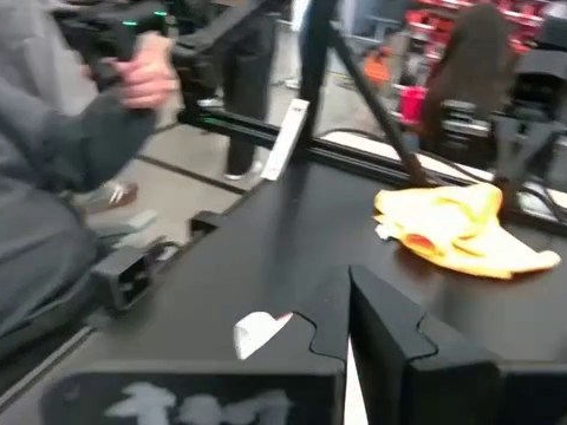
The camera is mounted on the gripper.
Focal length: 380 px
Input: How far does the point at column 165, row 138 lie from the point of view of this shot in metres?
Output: Close to 2.698 m.
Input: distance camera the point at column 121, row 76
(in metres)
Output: About 0.606 m from the camera.
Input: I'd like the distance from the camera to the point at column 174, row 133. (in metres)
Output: It's roughly 2.796 m from the lens.
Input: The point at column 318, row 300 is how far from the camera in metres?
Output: Roughly 0.079 m from the viewpoint.
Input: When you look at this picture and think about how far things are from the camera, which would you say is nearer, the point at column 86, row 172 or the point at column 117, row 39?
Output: It looks like the point at column 117, row 39 is nearer.
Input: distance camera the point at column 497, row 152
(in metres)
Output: Roughly 0.405 m.
